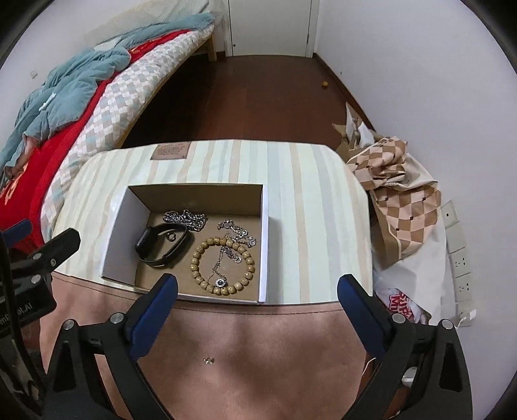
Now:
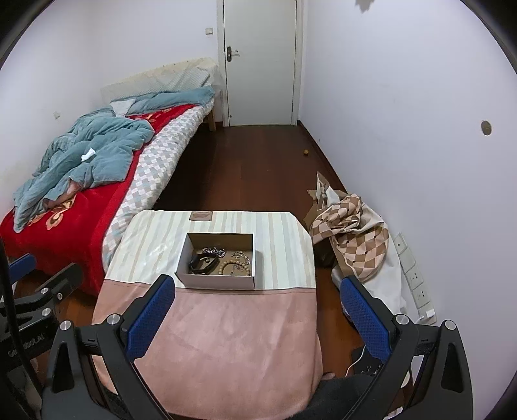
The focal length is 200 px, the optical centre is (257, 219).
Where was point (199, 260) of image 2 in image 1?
[157, 237]
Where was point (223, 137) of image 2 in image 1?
[224, 67]
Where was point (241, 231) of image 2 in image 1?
[239, 178]
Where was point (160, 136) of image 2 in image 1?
[138, 61]
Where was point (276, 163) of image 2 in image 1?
[289, 94]
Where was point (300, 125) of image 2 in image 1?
[317, 57]
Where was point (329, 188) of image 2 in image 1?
[362, 125]
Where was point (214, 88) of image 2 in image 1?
[213, 14]
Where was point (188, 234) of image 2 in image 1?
[131, 189]
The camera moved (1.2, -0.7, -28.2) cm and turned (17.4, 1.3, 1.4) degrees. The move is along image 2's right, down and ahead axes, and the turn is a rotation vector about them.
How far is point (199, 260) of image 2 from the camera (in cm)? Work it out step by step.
Match in image 1: (157, 237)
Lens distortion: too large to triangulate
Estimated depth ~ 51.4 cm
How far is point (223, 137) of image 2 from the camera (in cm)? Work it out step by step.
Match in image 1: (224, 67)
Lens distortion: too large to triangulate
Estimated depth ~ 209.3 cm
